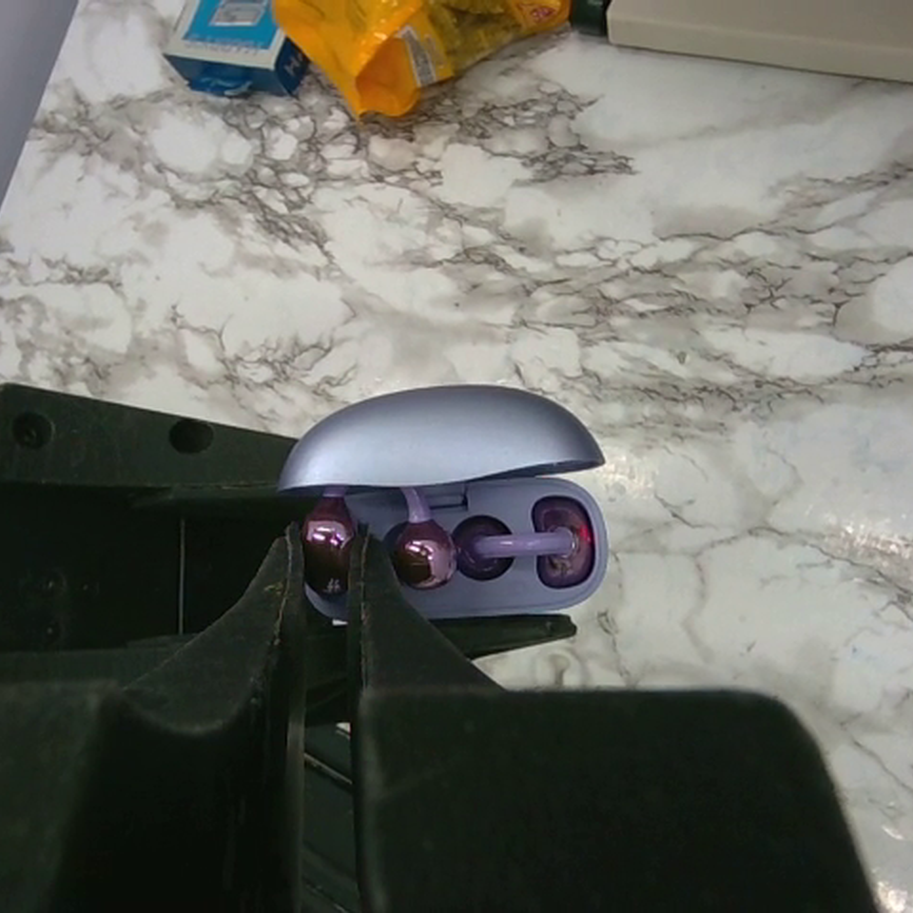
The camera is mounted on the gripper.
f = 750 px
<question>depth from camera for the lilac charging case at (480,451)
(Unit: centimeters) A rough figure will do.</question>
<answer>13 centimeters</answer>
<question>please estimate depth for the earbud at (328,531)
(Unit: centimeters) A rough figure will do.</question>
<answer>15 centimeters</answer>
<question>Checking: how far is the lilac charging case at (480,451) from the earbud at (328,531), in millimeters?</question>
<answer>36 millimeters</answer>
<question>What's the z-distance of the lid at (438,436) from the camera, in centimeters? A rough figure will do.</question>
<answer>13 centimeters</answer>
